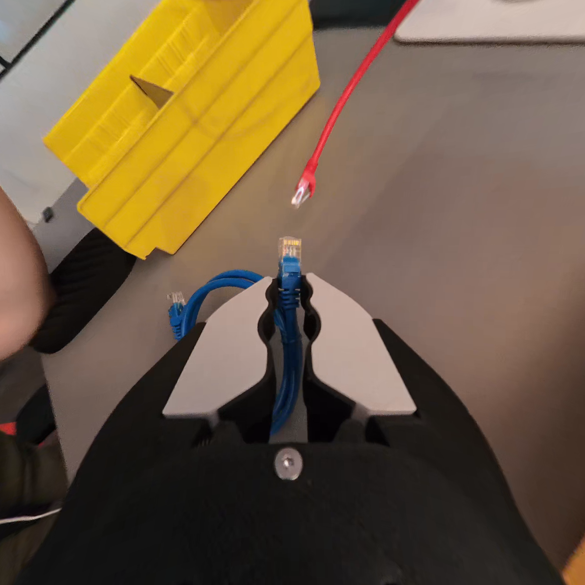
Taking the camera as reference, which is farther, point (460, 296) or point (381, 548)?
point (460, 296)

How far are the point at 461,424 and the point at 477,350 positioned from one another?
11.0 cm

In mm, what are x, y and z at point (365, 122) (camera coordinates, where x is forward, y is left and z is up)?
(246, -73, 171)

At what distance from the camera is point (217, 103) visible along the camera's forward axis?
22.2cm

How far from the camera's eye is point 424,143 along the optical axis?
0.690 ft

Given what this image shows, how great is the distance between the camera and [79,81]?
187.5 cm

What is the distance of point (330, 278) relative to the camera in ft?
0.660

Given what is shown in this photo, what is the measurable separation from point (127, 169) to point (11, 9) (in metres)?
2.728

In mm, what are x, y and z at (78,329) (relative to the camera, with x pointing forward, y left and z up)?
(306, 267, -46)

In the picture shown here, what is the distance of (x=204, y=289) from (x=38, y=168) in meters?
2.821

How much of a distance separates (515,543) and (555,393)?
0.129 m

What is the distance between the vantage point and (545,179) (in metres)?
0.164

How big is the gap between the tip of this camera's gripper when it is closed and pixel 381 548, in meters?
0.117

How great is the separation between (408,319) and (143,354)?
0.252 m

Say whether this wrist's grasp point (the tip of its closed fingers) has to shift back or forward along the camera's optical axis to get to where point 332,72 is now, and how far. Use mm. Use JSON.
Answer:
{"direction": "forward", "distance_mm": 149}

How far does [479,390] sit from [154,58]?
0.494 m

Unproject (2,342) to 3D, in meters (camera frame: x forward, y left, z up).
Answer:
(0.281, 0.332, -0.058)

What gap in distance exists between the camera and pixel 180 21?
12.52 inches

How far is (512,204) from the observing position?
167 mm

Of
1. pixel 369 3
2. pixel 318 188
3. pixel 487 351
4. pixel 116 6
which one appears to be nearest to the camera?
pixel 487 351

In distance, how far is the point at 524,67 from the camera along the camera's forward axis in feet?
0.651

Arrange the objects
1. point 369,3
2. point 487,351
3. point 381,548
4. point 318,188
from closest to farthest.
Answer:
point 381,548 < point 487,351 < point 318,188 < point 369,3

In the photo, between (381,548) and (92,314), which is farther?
(92,314)

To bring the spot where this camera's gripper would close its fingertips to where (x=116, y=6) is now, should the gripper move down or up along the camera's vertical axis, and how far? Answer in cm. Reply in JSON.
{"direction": "up", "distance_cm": 210.7}

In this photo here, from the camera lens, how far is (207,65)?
0.199 metres

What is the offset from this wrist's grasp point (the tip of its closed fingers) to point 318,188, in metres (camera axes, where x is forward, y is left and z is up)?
(0.095, -0.027, 0.095)

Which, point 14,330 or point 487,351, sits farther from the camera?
point 14,330
